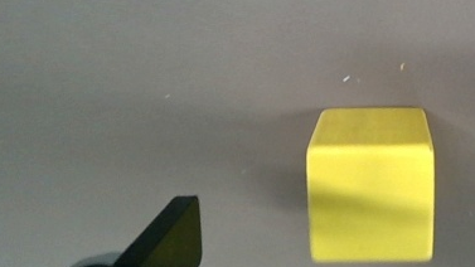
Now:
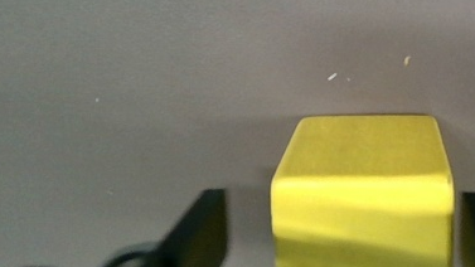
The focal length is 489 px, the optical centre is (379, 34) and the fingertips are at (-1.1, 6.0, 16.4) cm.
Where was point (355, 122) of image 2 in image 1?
[364, 112]
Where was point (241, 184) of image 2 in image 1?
[276, 160]
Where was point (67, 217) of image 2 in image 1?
[140, 187]
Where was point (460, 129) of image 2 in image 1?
[443, 118]
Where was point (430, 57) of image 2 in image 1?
[420, 64]
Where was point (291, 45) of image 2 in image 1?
[315, 55]
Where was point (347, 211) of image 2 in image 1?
[359, 170]
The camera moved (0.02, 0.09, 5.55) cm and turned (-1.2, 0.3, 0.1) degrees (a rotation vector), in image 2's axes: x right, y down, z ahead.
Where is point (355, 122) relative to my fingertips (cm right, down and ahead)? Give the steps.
Same point in image 1: (364, 112)
Lens distortion: small
Corrected for the turn = (364, 112) rotated by (1.2, -0.3, -0.1) degrees = (362, 102)
Shift in y = 102 - 122 = -20 px
Pixels from centre = 102 - 34 = 68 px
Depth = (focal length · move down - pixels from centre · move ahead) / shift = (489 · 0.09 - 68 · 5.55) / (-20) = (44.01 - 377.4) / (-20) = -333.39 / (-20) = 16.7 cm
Right of the camera = (x - centre x) · depth / focal length = (355 - 379) · 16.7 / 489 = -0.8 cm
Down from the camera = (y - centre y) · depth / focal length = (122 - 34) · 16.7 / 489 = 3.0 cm
Offset = (right, down, depth) - fingertips = (-0.8, 3.0, 16.7) - (-1.1, 6.0, 16.4) = (0.3, -3.0, 0.3) cm
Between the fingers? no
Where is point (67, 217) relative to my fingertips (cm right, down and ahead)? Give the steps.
Same point in image 1: (140, 187)
Lens distortion: small
Corrected for the turn = (140, 187) rotated by (1.2, -0.3, -0.1) degrees = (139, 177)
Shift in x = 139 - 67 = 72 px
Pixels from centre = 139 - 379 = -240 px
Depth = (focal length · move right - pixels from centre · move ahead) / shift = (489 · 0.02 - (-240) · 5.55) / 72 = (9.78 - (-1332)) / 72 = 1341.78 / 72 = 18.6 cm
Right of the camera = (x - centre x) · depth / focal length = (67 - 379) · 18.6 / 489 = -11.9 cm
Down from the camera = (y - centre y) · depth / focal length = (217 - 34) · 18.6 / 489 = 7.0 cm
Offset = (right, down, depth) - fingertips = (-11.9, 7.0, 18.6) - (-1.1, 6.0, 16.4) = (-10.8, 1.0, 2.2) cm
Between the fingers? no
